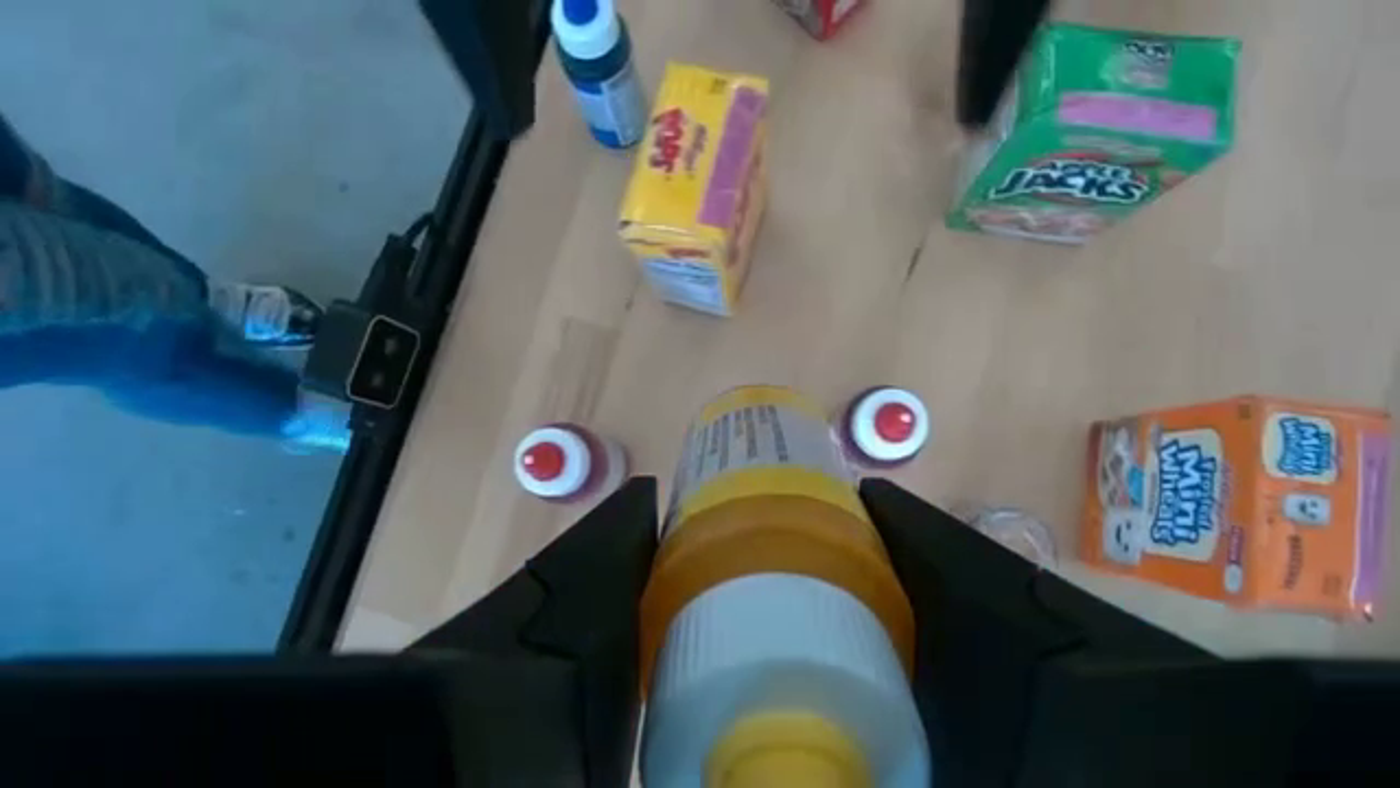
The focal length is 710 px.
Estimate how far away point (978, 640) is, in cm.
6.9
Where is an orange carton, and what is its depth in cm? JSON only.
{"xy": [1226, 504], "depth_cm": 24.8}
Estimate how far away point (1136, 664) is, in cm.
5.4
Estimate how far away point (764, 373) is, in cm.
37.4
